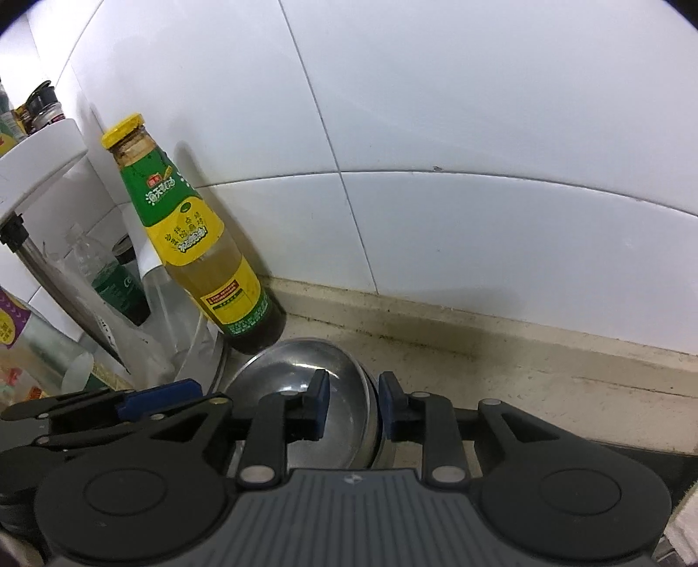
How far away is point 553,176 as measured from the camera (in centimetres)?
14.5

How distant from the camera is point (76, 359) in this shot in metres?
0.213

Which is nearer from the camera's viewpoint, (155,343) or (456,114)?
(456,114)

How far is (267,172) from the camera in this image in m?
0.241

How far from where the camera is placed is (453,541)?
40 millimetres

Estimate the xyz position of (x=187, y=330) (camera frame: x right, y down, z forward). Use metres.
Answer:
(-0.176, 0.028, 0.316)

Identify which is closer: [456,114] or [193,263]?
[456,114]

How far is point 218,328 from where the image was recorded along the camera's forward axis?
0.313m

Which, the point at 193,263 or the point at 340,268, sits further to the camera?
the point at 340,268

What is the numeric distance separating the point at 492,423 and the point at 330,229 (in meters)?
0.215

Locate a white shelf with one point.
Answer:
(39,162)

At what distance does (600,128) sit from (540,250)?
9.2 cm

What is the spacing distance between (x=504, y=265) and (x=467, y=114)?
0.108 meters

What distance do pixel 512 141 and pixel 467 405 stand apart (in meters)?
0.202

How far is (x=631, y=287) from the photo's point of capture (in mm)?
162

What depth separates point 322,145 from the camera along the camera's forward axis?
7.91 inches

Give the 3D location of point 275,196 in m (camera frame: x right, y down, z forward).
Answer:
(-0.065, -0.091, 0.260)

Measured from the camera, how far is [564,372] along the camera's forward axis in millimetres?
234
